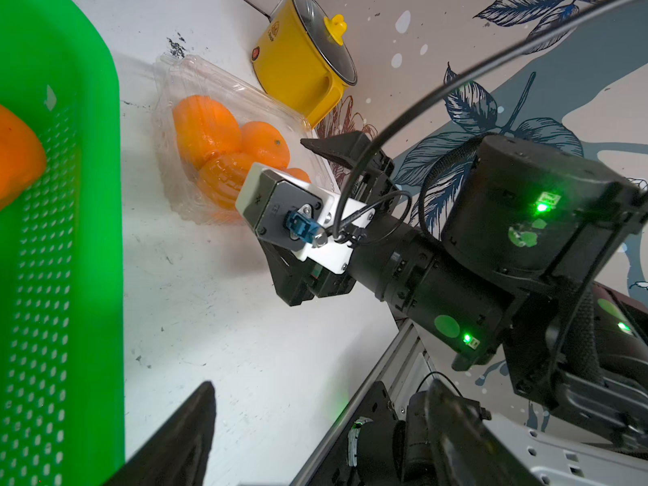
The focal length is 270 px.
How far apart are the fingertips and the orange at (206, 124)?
268 mm

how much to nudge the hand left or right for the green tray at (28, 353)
153 mm left

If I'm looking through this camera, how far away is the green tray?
144 mm

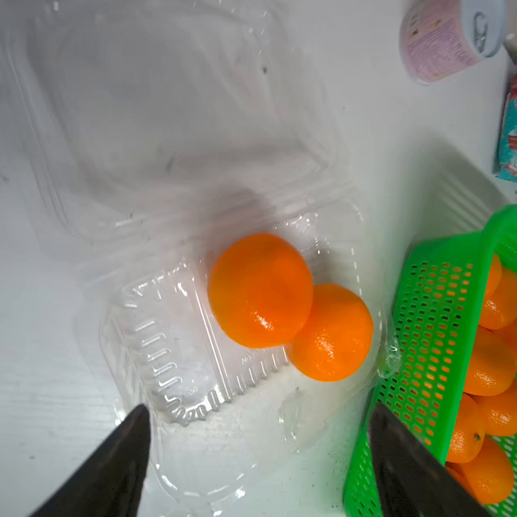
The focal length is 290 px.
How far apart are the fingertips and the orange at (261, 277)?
93 mm

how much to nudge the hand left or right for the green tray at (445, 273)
178 mm right

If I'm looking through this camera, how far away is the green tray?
277 mm

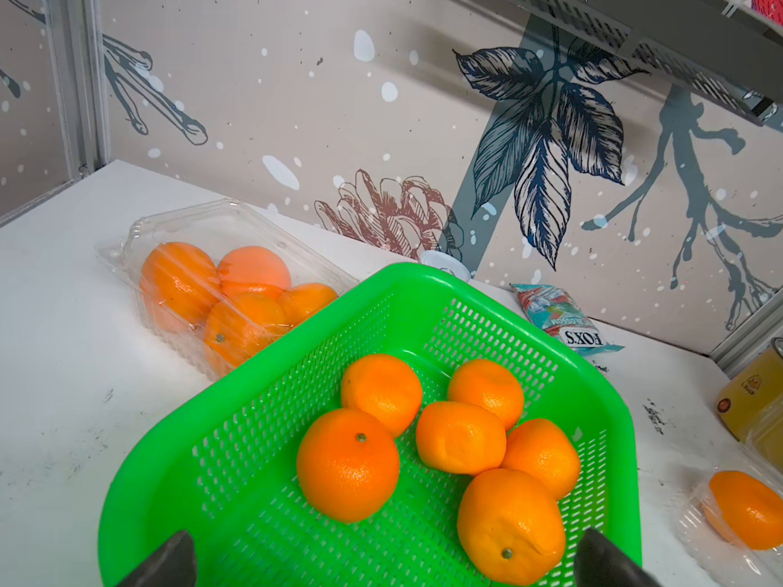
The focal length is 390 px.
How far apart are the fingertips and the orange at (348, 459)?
174 mm

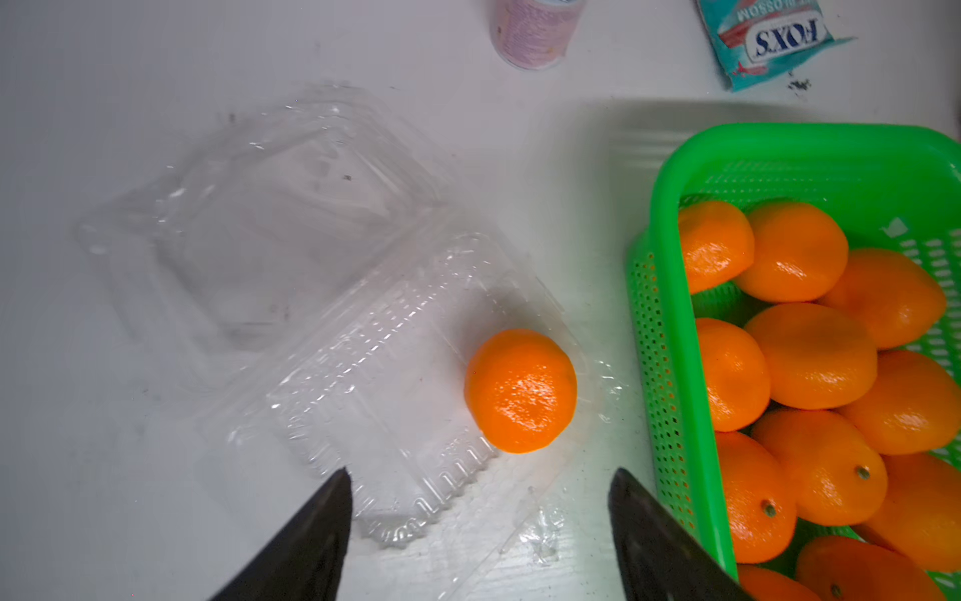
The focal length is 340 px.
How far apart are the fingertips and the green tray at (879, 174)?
361 mm

